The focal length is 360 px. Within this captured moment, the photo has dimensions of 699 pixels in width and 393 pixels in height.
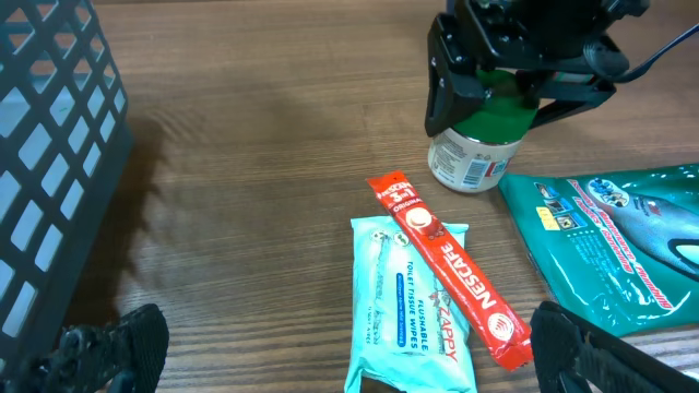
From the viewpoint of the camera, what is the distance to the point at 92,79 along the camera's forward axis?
24.6 centimetres

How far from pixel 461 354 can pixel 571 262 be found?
4.58 inches

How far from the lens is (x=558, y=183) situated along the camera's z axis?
299mm

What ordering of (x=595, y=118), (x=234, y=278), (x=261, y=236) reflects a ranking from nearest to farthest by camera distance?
(x=234, y=278)
(x=261, y=236)
(x=595, y=118)

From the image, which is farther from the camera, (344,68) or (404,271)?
(344,68)

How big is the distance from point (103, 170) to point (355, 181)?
0.646 ft

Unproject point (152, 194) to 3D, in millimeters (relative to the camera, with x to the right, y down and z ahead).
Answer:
(-166, -2, 294)

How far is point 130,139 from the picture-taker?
319 millimetres

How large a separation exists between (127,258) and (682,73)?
0.644m

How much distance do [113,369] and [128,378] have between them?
0.010 m

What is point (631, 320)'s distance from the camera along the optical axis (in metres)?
0.225

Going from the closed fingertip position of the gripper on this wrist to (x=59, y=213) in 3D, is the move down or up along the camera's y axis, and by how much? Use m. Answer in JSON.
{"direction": "up", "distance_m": 0.024}

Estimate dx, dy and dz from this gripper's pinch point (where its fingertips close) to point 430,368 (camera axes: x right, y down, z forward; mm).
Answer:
(43, 57, 91)

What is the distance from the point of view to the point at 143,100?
1.221 ft

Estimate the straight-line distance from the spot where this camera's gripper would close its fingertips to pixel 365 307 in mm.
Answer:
118

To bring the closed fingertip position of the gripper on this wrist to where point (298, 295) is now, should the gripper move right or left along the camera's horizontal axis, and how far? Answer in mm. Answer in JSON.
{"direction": "left", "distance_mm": 35}

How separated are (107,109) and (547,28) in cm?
30.4

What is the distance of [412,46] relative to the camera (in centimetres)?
46.3

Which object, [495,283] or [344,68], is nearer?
[495,283]

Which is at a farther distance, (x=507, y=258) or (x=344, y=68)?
(x=344, y=68)

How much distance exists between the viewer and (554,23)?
190mm

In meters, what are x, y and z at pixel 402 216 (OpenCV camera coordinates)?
(0.036, 0.013, 0.247)

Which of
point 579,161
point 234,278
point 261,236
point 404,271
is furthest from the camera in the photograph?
point 579,161

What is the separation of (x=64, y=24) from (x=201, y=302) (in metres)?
0.199

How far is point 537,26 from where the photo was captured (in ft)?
0.644

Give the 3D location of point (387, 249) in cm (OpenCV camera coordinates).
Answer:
(2.4, 3.5, 23.6)

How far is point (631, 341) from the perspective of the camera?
0.756 ft
